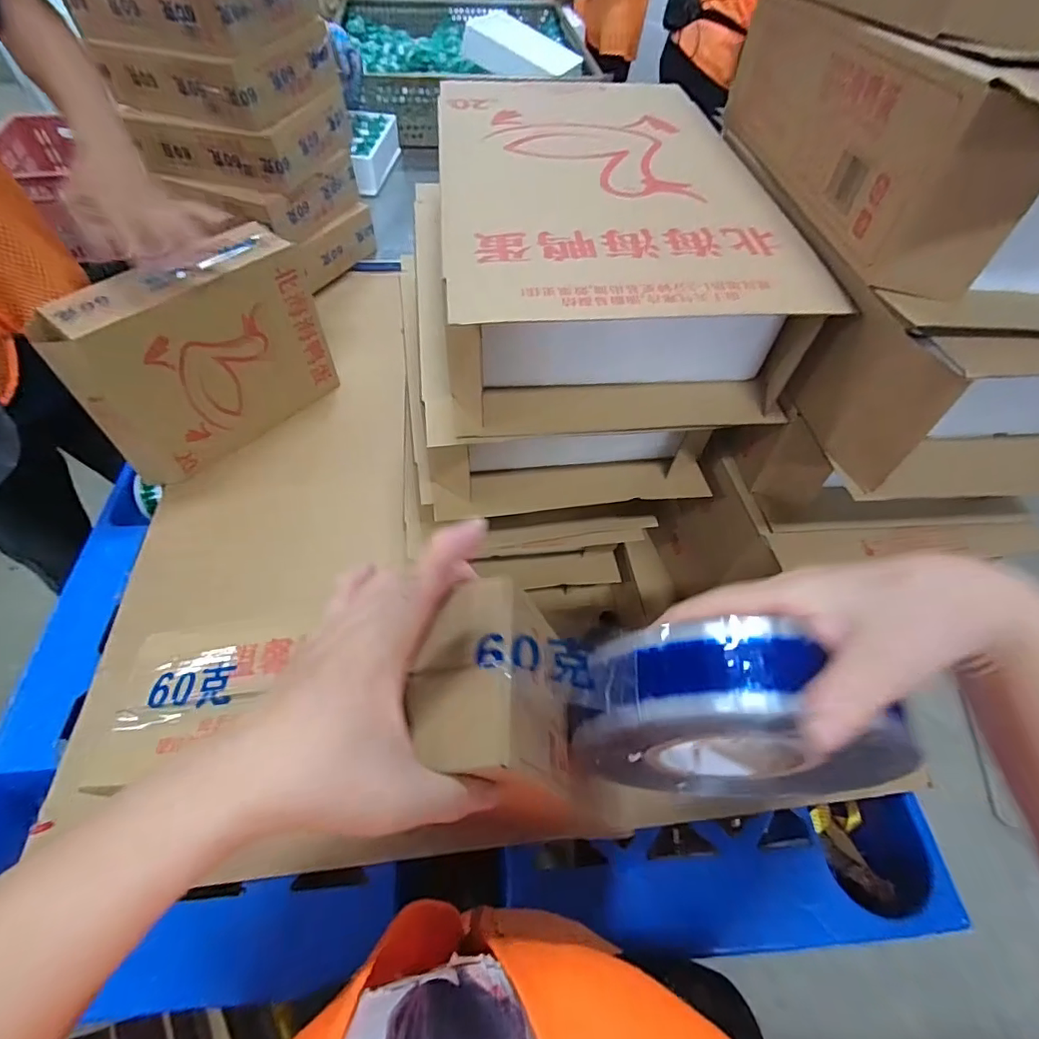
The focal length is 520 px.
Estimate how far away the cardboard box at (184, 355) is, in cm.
74.0
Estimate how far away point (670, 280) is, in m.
0.38
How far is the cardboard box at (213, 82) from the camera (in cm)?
88.5
